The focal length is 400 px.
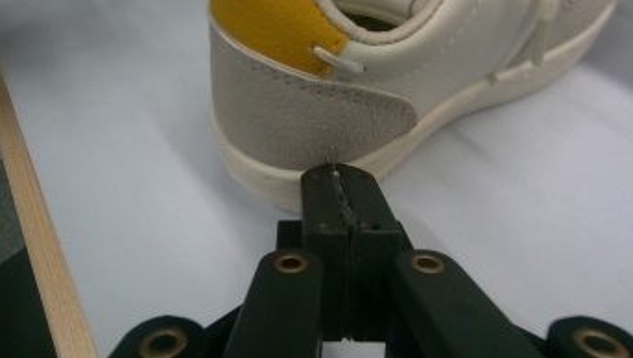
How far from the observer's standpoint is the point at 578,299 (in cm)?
11.0

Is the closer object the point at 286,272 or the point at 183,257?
the point at 286,272

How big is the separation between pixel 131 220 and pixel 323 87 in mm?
79

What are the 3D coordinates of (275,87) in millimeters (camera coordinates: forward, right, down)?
(101, -10, -23)

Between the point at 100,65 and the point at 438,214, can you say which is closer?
the point at 438,214

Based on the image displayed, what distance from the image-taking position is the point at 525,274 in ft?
0.376

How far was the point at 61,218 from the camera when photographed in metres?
0.133

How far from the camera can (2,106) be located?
0.172m

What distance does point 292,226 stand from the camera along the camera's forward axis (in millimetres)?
89

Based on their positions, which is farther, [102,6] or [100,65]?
[102,6]

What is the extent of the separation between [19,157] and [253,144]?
0.384ft

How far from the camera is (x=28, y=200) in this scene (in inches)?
5.67

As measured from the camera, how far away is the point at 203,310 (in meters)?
0.112

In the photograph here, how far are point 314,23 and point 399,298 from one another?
0.059m

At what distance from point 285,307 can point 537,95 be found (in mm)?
136

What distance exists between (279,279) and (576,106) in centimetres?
13.6

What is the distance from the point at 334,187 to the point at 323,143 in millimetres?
11

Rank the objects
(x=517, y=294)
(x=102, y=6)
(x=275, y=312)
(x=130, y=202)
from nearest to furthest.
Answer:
(x=275, y=312) → (x=517, y=294) → (x=130, y=202) → (x=102, y=6)

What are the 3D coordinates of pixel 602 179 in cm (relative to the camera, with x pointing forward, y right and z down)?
(13.0, 9.1, 0.0)

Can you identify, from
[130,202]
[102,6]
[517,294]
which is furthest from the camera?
[102,6]

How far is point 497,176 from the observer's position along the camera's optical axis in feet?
0.436

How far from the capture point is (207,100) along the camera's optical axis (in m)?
0.159

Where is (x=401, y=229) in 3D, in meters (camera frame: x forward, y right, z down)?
(0.077, 0.016, 0.010)
